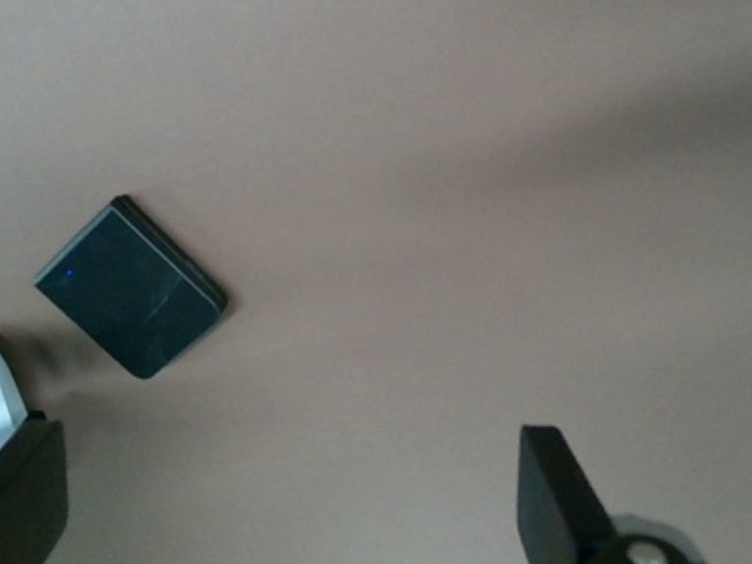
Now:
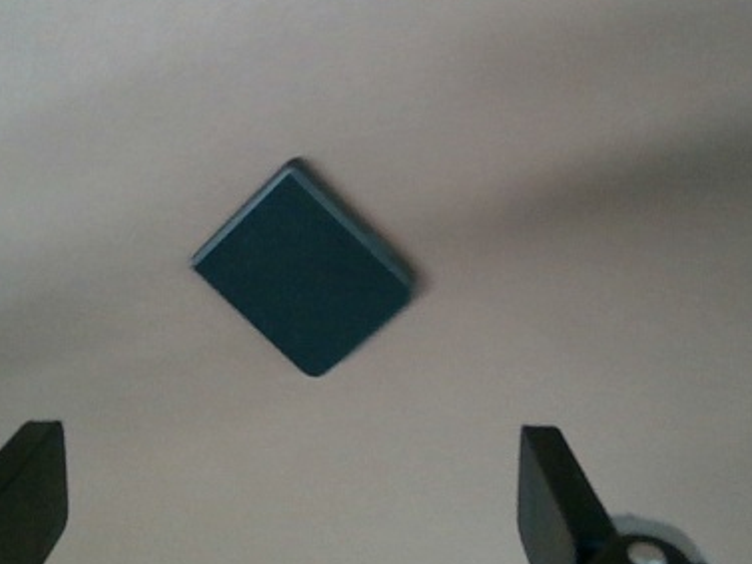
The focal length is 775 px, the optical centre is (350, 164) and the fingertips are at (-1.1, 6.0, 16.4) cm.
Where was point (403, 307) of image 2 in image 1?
[219, 321]
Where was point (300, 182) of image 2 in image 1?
[122, 218]
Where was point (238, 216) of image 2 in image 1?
[71, 244]
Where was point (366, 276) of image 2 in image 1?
[182, 296]
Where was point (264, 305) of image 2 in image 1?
[96, 319]
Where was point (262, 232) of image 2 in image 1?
[91, 259]
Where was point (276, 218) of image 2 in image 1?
[102, 247]
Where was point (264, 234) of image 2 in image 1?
[93, 260]
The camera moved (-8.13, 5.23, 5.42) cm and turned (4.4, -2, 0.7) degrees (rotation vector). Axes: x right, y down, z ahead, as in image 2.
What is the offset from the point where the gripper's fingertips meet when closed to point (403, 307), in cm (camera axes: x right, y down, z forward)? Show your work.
Match in image 1: (219, 321)
Lens distortion: small
Corrected for the turn = (219, 321) rotated by (-4.4, 2, -0.7) degrees = (247, 385)
Parallax in x = 247 - 403 = -156 px
Pixels from centre = 247 - 350 = -103 px
Depth = (focal length * move right - pixels from centre * move ahead) / parallax = (775 * (-8.13) - (-103) * 5.42) / (-156) = (-6300.75 - (-558.26)) / (-156) = -5742.49 / (-156) = 36.8 cm
Right of the camera = (x - centre x) * depth / focal length = (403 - 350) * 36.8 / 775 = 2.5 cm
Down from the camera = (y - centre y) * depth / focal length = (307 - 164) * 36.8 / 775 = 6.8 cm
Offset = (right, down, depth) - fingertips = (2.5, 6.8, 36.8) - (-1.1, 6.0, 16.4) = (3.6, 0.8, 20.4) cm
Between the fingers? no
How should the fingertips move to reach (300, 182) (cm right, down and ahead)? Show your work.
Match in image 1: (122, 218)
Lens distortion: small
Corrected for the turn = (122, 218) rotated by (-4.4, 2, -0.7) degrees = (150, 280)
Parallax in x = 150 - 300 = -150 px
Pixels from centre = 150 - 350 = -200 px
Depth = (focal length * move right - pixels from centre * move ahead) / parallax = (775 * (-8.13) - (-200) * 5.42) / (-150) = (-6300.75 - (-1084)) / (-150) = -5216.75 / (-150) = 34.8 cm
Right of the camera = (x - centre x) * depth / focal length = (300 - 350) * 34.8 / 775 = -2.2 cm
Down from the camera = (y - centre y) * depth / focal length = (182 - 164) * 34.8 / 775 = 0.8 cm
Offset = (right, down, depth) - fingertips = (-2.2, 0.8, 34.8) - (-1.1, 6.0, 16.4) = (-1.1, -5.2, 18.4) cm
Between the fingers? no
